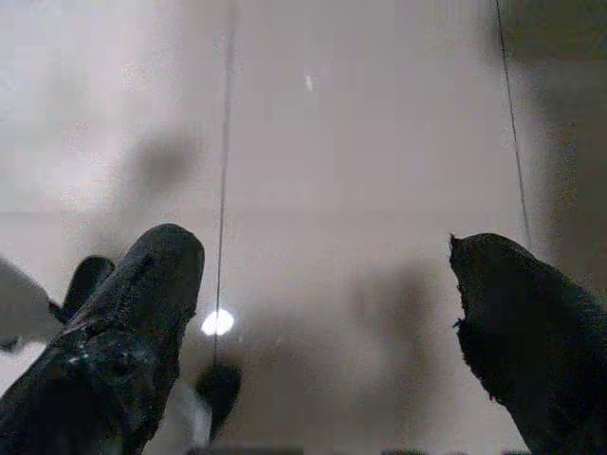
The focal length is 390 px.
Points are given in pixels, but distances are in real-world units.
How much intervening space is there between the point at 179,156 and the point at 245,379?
16.64 inches

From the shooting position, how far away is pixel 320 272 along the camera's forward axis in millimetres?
691

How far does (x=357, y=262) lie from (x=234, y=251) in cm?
22.3

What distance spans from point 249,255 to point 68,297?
305 millimetres

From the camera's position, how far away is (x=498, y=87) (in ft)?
2.657

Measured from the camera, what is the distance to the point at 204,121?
75.1cm

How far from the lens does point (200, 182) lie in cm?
72.4

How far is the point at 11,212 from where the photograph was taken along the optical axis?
696 mm

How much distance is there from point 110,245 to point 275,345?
34.4 centimetres

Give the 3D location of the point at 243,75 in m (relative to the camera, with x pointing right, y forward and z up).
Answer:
(-0.123, 0.778, 0.300)

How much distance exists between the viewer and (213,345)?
2.161ft

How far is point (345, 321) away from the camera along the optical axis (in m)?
0.680

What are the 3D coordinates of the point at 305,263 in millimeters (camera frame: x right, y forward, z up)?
(4, 693, -72)

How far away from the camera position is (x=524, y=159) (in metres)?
0.772

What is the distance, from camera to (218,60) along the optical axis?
78.5cm

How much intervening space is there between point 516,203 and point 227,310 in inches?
23.11

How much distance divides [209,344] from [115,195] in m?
0.324

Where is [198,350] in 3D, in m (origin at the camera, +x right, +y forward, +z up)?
(-0.180, 0.656, -0.218)
